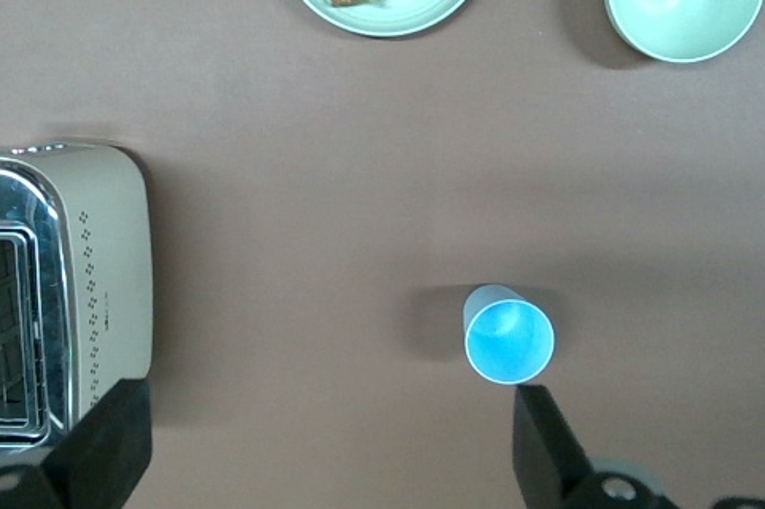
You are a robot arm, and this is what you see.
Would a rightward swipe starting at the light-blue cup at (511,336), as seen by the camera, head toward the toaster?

No

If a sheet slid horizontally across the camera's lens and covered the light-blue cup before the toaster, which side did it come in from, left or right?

Right

